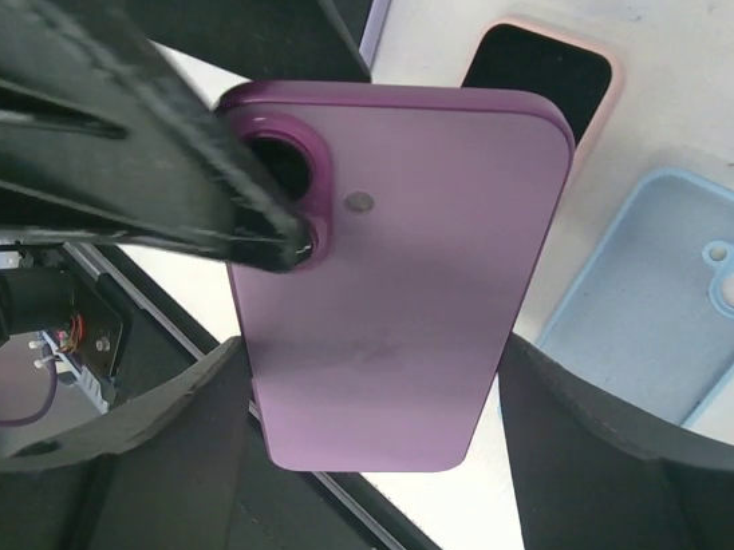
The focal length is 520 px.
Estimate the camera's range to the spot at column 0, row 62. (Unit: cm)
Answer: Approx. 7.7 centimeters.
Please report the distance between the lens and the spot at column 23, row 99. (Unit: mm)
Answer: Approx. 82 millimeters.
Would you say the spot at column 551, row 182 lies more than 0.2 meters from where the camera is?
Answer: No.
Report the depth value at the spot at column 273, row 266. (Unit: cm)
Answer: Approx. 10.5 centimeters.
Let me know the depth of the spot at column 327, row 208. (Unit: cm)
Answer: Approx. 10.6 centimeters.
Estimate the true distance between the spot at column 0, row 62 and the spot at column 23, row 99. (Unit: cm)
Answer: Approx. 0.6 centimeters.
